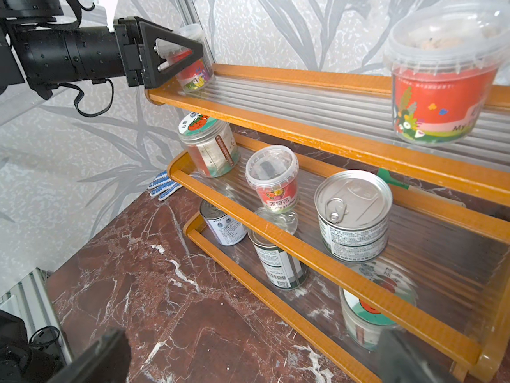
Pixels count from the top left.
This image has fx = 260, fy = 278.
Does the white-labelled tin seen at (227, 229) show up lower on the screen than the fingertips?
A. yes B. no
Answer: B.
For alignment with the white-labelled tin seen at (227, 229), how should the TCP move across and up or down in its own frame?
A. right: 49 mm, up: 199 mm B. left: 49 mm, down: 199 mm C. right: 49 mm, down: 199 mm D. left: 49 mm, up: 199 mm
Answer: B.
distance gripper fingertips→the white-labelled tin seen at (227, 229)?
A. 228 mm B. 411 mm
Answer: B.
